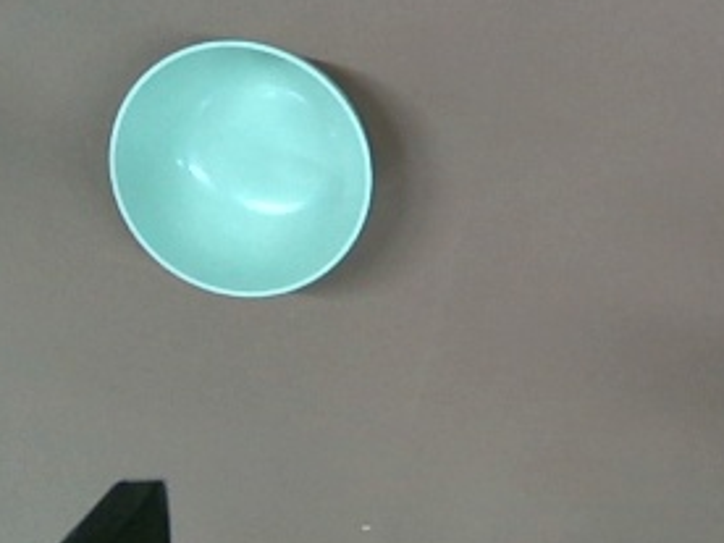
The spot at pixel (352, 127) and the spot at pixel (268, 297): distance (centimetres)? 11.9
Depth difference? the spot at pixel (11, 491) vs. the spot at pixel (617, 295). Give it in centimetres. 12.7
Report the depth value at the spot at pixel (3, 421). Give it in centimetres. 67.9
